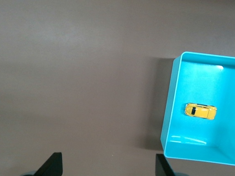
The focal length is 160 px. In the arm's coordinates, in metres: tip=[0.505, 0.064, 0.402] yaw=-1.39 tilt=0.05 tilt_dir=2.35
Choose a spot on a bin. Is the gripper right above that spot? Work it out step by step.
Bin: pixel (210, 55)
Going straight down, the gripper lands at: (121, 99)
Offset right in the image ≈ 0.250 m
Offset up in the image ≈ 0.138 m
Image right, in the arm's axes = (cos(yaw), sin(yaw)) = (cos(-1.39), sin(-1.39)) = (0.180, -0.984)
Image up, in the arm's axes = (-sin(yaw), cos(yaw)) = (0.984, 0.180)
Move = offset right × image right + offset up × image up = 0.250 × (0.180, -0.984) + 0.138 × (0.984, 0.180) = (0.181, -0.221) m
Target = tip + move = (0.505, 0.064) + (0.181, -0.221) = (0.686, -0.157) m
Length of the move = √(0.181² + (-0.221)²) = 0.286 m
Lined up (within 0.02 m)? 0.286 ≥ 0.02, so no
